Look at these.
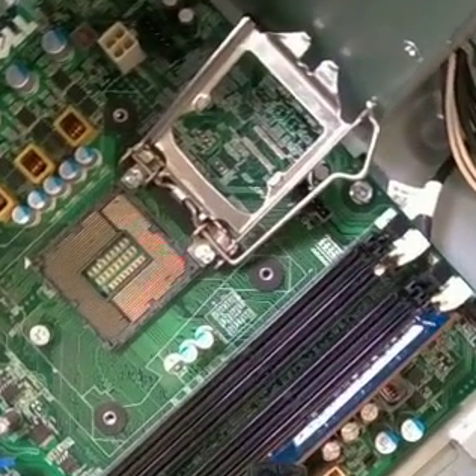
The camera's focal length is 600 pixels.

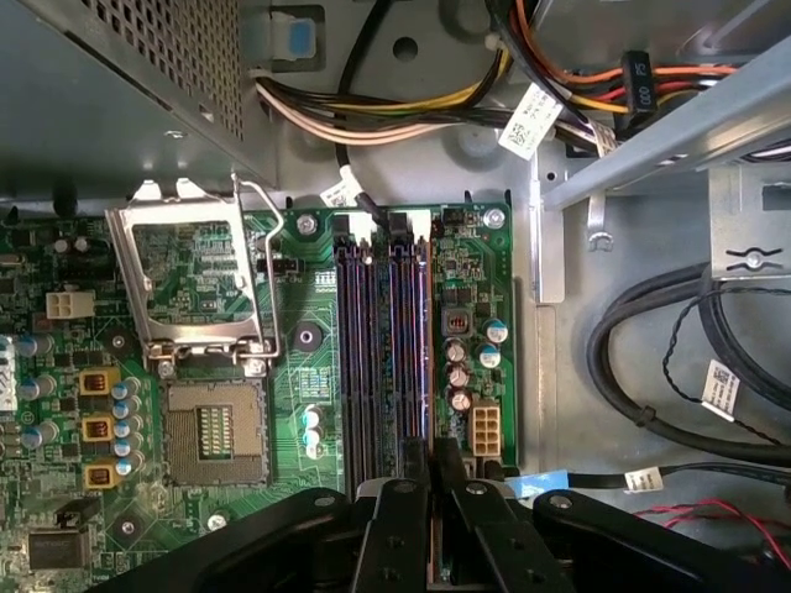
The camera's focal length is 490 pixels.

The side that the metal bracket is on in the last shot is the right.
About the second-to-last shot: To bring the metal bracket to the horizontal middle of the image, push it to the right.
